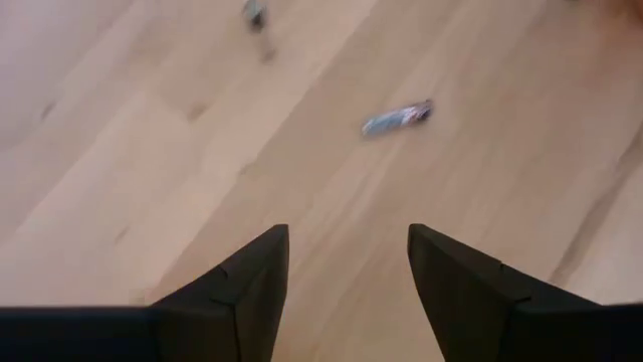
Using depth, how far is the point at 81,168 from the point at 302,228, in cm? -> 15.3 centimetres
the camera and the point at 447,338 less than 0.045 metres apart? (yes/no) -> no
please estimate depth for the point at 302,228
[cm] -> 20.7 centimetres
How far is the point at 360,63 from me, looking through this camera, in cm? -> 22.7 centimetres
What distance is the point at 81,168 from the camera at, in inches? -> 8.5 inches
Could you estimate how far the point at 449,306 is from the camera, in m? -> 0.083 metres
